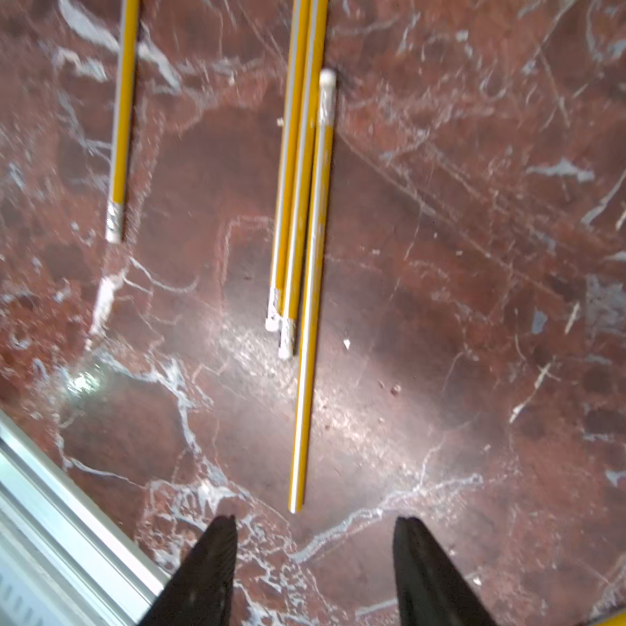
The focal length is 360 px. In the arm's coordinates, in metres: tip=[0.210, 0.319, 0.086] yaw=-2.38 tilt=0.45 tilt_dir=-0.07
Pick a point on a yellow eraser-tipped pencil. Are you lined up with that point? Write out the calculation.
Yellow eraser-tipped pencil: at (299, 23)
Spot straight below the gripper: (368, 416)
Gap right in the picture ≈ -0.032 m
Gap up in the picture ≈ 0.159 m
Picture right, in the arm's axes = (cos(yaw), sin(yaw)) = (cos(-2.38), sin(-2.38)) = (-0.724, -0.690)
Picture up, in the arm's axes = (-sin(yaw), cos(yaw)) = (0.690, -0.724)
Move = gap right × picture right + gap up × picture up = -0.032 × (-0.724, -0.690) + 0.159 × (0.690, -0.724) = (0.133, -0.093) m
Goal = tip + move = (0.210, 0.319) + (0.133, -0.093) = (0.343, 0.226) m
Distance to move = √(0.133² + (-0.093)²) = 0.162 m
Lined up (within 0.02 m)? 0.162 ≥ 0.02, so no
